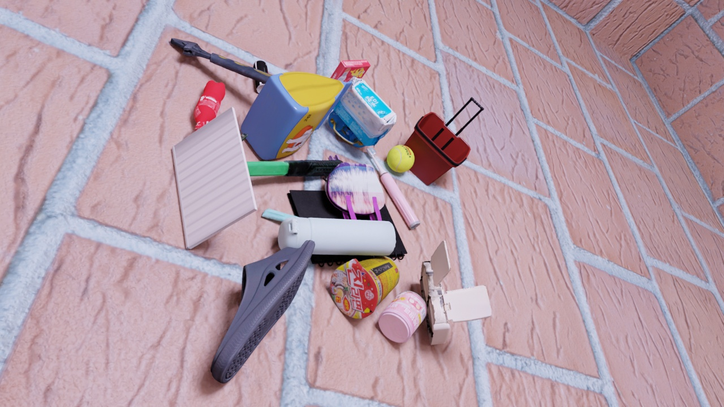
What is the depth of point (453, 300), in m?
0.916
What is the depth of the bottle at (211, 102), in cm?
101.2
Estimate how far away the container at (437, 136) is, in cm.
125.5
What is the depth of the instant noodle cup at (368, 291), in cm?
94.9
